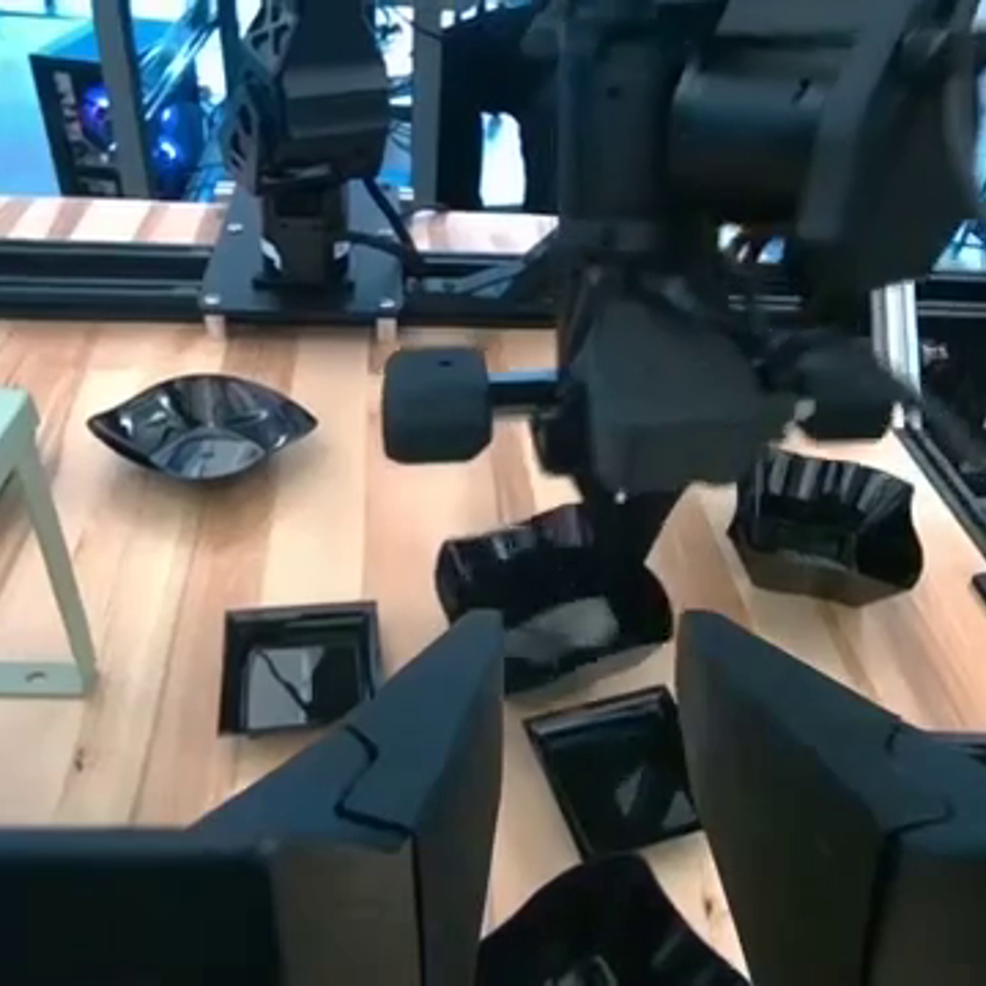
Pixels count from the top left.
If the gripper were moved 10 cm forward, would its fingertips pass beyond the square plate at 620,762?
[A] No [B] Yes
A
Hey, the place where the black plate at 551,582 is: how would the square plate at 620,762 have to move to get there, in the camera's left/right, up/down and forward/back?
[A] 2.5 cm to the left / 6.7 cm up / 2.0 cm forward [B] 2.5 cm to the left / 6.7 cm down / 2.0 cm forward [C] 2.5 cm to the right / 6.7 cm down / 2.0 cm forward [D] 2.5 cm to the right / 6.7 cm up / 2.0 cm forward
A
